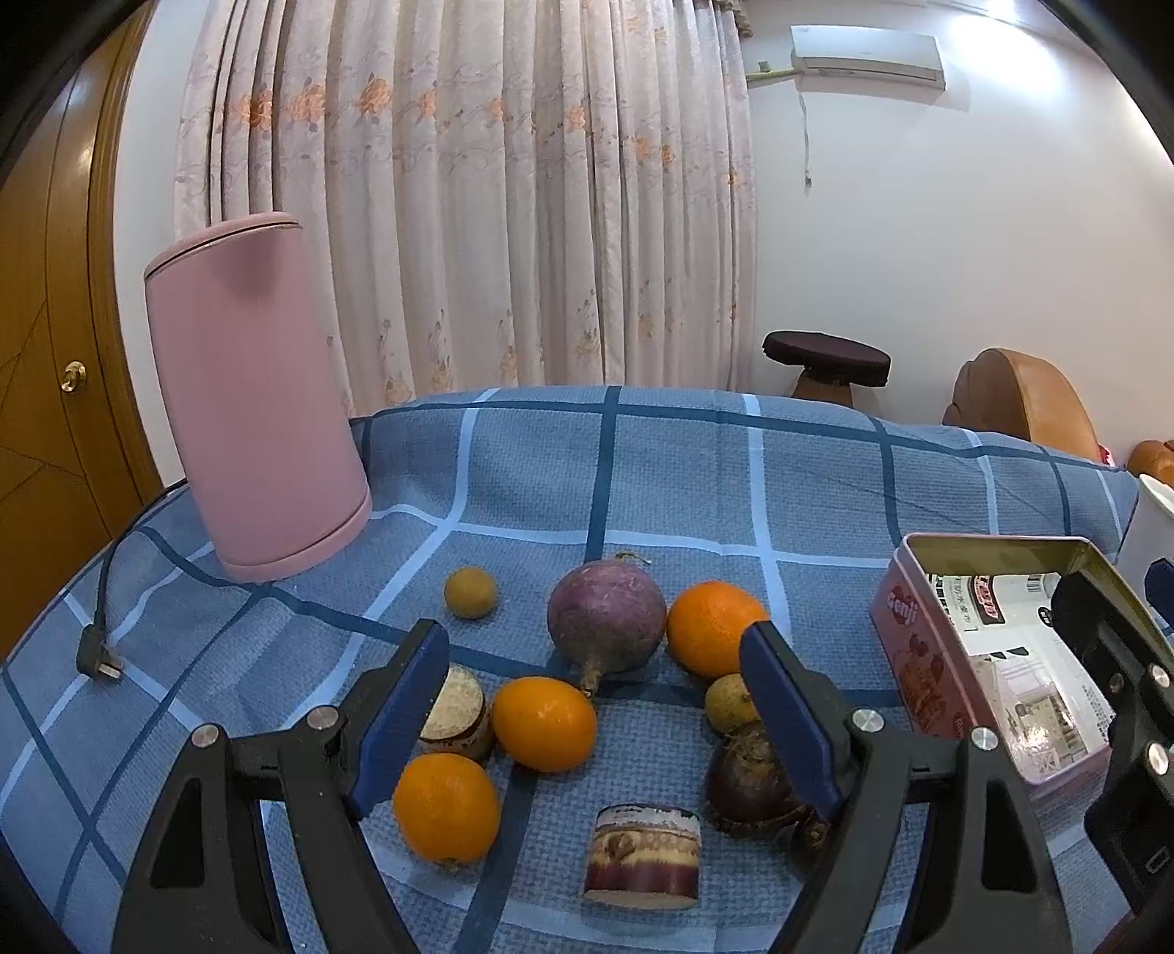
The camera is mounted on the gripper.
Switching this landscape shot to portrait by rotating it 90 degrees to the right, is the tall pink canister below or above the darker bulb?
above

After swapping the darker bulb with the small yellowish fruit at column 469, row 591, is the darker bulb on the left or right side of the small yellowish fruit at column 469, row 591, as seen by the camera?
left

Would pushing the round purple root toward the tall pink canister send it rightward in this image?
no

